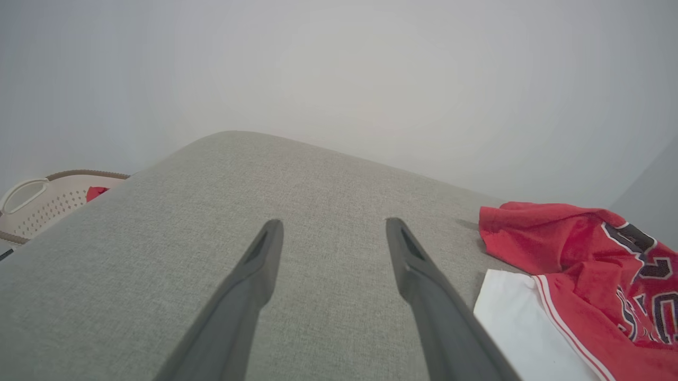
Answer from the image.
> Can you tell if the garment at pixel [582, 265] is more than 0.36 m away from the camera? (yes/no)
no
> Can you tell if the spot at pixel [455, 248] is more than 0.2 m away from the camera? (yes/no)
yes
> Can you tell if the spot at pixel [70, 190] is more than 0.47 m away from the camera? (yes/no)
yes
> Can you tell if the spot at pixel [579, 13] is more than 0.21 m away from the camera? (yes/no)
yes
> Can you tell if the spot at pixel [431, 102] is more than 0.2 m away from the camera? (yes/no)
yes
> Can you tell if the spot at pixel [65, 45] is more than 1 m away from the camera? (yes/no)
no
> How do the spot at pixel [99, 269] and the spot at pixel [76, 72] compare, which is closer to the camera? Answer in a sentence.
It's the spot at pixel [99, 269].
